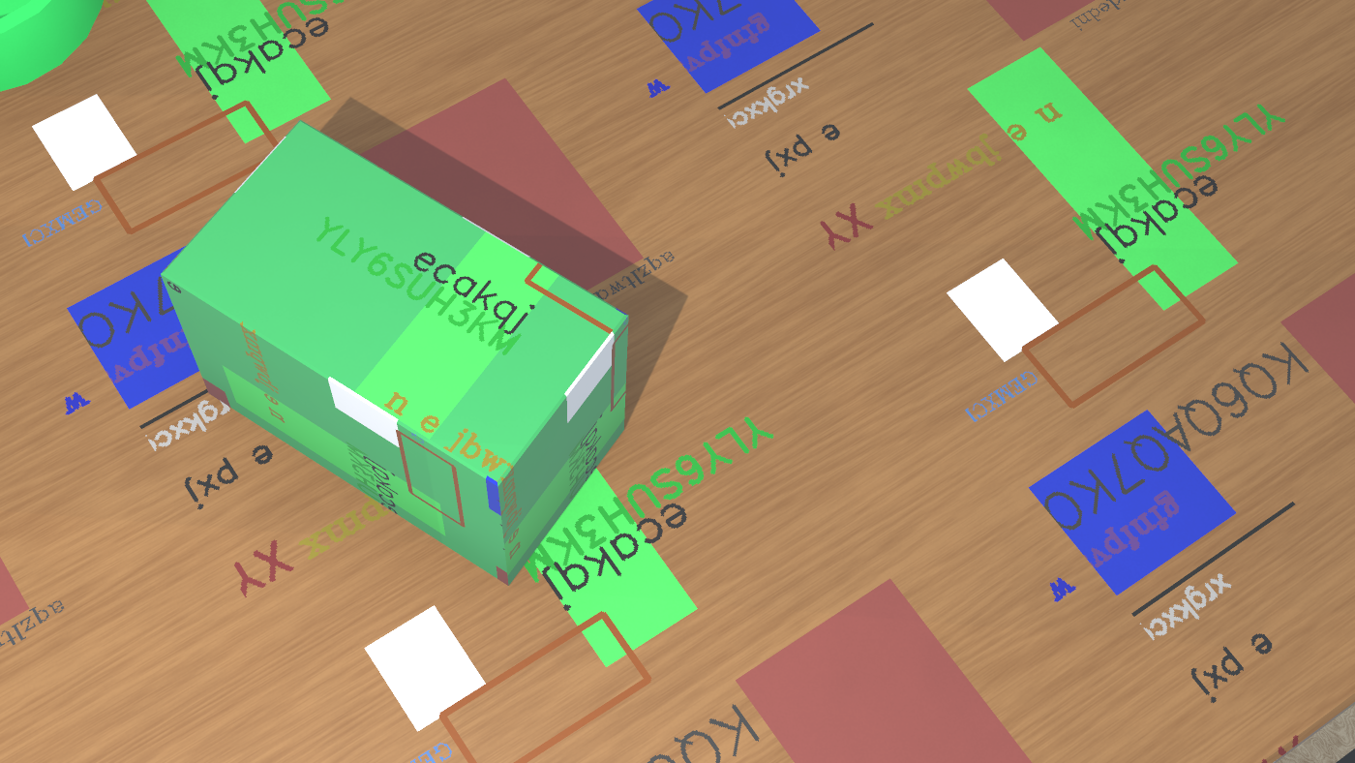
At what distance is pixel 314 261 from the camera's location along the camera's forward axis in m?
0.551

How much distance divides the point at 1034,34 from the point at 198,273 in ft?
1.053

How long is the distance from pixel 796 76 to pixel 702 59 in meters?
0.034

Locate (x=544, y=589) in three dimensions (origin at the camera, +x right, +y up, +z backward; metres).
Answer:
(-0.041, -0.065, -0.593)

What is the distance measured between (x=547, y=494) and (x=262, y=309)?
101mm

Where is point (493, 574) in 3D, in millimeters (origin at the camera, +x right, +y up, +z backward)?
(-57, -60, -592)

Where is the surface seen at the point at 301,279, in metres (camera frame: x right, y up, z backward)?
(-0.108, 0.029, -0.548)

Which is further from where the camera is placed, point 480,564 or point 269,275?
point 480,564

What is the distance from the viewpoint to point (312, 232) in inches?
21.85

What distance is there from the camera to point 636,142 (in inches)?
26.31

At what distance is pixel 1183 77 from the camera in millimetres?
690

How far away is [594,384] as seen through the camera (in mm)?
556

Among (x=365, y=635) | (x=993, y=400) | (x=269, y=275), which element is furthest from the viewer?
(x=993, y=400)

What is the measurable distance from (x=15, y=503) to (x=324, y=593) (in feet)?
0.337

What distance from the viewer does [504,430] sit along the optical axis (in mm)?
529

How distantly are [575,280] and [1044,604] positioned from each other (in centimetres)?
18.8

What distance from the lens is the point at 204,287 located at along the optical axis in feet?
1.790

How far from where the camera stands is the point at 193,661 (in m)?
0.578

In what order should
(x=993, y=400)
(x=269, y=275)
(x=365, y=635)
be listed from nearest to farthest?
(x=269, y=275) → (x=365, y=635) → (x=993, y=400)

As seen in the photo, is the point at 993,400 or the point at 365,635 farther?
the point at 993,400

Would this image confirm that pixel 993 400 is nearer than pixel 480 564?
No

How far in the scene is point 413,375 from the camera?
536mm

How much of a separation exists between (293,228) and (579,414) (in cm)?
9.9
